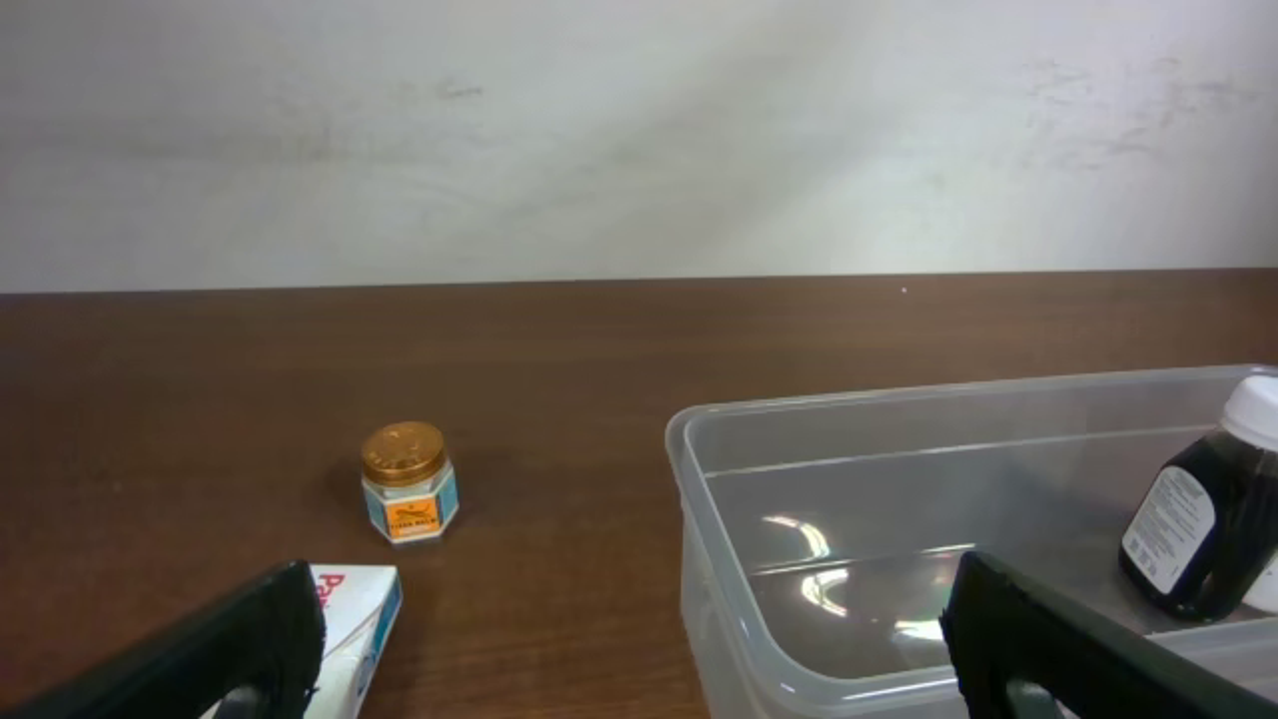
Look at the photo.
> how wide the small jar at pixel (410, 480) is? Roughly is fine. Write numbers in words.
Four centimetres
